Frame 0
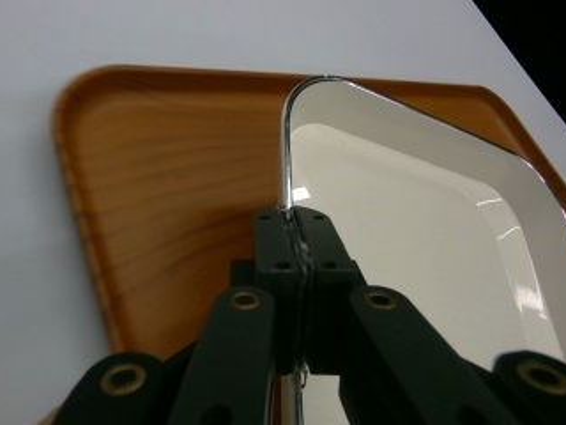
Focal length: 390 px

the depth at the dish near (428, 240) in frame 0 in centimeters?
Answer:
16.6
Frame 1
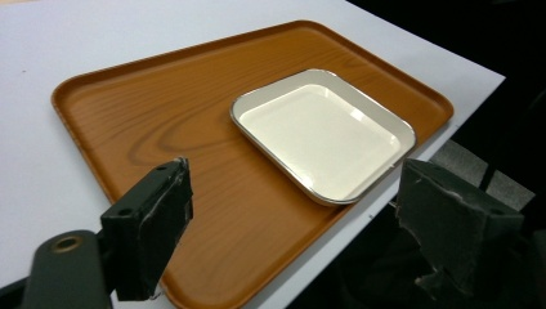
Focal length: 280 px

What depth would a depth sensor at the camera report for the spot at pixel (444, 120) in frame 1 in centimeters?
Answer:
32.6
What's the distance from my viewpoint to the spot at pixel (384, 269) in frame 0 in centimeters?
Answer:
14.3
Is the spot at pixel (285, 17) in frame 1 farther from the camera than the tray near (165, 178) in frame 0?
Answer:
Yep.
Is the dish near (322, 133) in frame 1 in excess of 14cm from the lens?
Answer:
Yep.
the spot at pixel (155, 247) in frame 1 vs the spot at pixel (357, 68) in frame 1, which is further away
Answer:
spot at pixel (357, 68) in frame 1
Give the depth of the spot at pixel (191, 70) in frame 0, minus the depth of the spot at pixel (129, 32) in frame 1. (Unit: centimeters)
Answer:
-18.9
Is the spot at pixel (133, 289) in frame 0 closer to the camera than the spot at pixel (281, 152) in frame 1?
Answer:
Yep.
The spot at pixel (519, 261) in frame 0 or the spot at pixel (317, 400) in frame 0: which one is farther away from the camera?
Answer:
spot at pixel (519, 261) in frame 0
